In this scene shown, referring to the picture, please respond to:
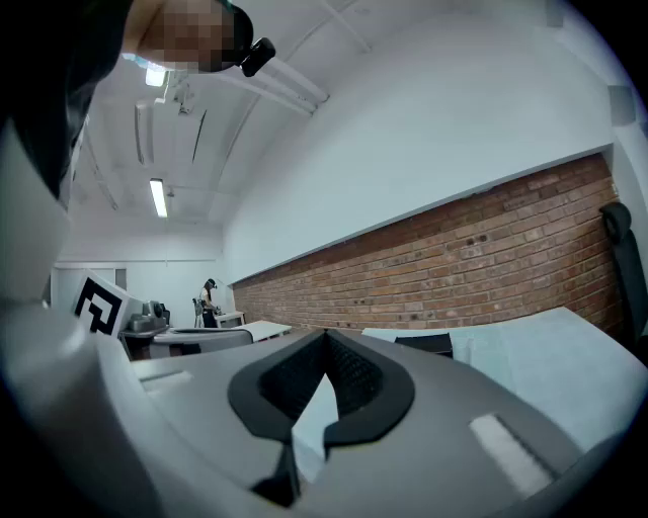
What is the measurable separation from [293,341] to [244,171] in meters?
2.96

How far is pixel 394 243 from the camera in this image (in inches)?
34.76

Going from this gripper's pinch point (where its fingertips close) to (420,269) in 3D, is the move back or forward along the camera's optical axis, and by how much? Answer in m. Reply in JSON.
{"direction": "forward", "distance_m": 0.671}

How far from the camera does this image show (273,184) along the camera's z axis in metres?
1.66

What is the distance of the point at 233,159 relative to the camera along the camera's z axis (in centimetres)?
191.8

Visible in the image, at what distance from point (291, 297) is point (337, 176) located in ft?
4.29

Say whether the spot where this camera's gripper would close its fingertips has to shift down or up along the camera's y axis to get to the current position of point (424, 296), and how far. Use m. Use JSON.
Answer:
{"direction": "down", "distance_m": 0.179}

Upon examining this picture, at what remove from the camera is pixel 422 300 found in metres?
0.77

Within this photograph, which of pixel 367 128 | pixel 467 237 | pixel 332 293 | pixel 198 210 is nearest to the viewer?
pixel 467 237

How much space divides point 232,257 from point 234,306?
1.44 meters

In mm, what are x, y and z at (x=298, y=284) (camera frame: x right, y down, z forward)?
(-295, 302, 1552)

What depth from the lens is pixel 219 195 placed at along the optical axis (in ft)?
8.83

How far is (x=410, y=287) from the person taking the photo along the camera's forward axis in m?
0.82

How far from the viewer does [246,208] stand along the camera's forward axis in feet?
7.61

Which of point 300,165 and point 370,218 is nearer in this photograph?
point 370,218

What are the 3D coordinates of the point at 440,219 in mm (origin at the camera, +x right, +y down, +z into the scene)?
(610, -196, 696)

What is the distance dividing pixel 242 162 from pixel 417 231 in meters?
2.61

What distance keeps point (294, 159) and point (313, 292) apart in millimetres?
1332

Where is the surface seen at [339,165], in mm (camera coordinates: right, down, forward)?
(92, -639, 989)

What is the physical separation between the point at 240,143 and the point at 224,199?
1635 millimetres

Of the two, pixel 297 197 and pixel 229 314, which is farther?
pixel 229 314

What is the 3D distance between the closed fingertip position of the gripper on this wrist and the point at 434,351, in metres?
0.60

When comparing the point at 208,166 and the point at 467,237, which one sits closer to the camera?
the point at 467,237

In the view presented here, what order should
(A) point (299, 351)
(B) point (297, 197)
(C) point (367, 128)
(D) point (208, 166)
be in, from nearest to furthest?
1. (A) point (299, 351)
2. (C) point (367, 128)
3. (B) point (297, 197)
4. (D) point (208, 166)

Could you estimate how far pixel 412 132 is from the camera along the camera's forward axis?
63.1 cm

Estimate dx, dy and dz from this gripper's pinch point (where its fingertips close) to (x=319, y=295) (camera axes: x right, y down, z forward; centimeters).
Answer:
(-5.7, 30.7, 123.2)

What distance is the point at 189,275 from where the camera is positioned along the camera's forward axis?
10.294 feet
